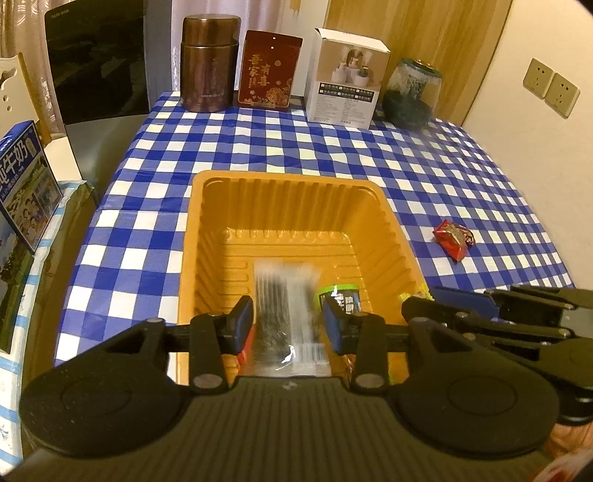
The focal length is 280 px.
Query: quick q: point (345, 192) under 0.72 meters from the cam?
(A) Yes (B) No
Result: A
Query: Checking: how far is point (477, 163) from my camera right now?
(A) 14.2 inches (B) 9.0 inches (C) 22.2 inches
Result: C
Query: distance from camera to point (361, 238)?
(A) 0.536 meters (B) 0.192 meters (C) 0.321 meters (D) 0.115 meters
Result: C
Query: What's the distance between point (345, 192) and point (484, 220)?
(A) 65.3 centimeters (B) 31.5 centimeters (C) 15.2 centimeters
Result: B
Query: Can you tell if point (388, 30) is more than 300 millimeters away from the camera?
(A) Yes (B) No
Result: A
